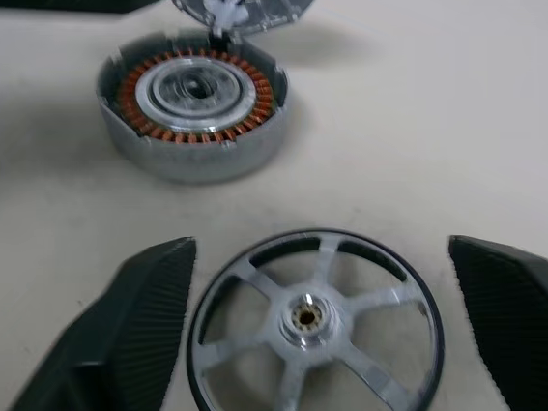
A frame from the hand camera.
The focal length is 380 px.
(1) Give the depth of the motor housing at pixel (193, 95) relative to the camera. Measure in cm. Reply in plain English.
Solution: The depth of the motor housing at pixel (193, 95) is 18.9 centimetres.
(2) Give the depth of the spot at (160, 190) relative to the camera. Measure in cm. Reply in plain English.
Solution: The depth of the spot at (160, 190) is 17.5 centimetres.
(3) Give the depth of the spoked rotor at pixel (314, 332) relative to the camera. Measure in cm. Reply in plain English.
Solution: The depth of the spoked rotor at pixel (314, 332) is 11.9 centimetres.
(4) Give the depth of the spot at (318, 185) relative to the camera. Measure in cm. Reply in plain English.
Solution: The depth of the spot at (318, 185) is 18.1 centimetres.
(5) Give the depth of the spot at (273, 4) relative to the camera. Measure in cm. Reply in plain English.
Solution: The depth of the spot at (273, 4) is 20.3 centimetres.
